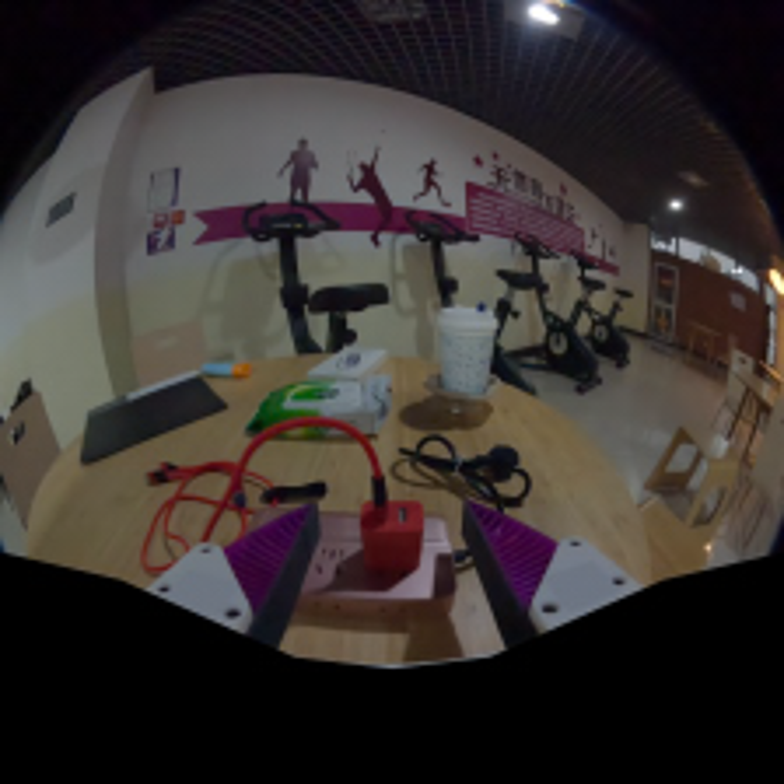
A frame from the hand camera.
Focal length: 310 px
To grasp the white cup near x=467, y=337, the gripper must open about 7.5 cm.
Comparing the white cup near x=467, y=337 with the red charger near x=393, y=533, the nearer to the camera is the red charger.
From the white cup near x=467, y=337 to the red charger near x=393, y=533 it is 30.0 cm.
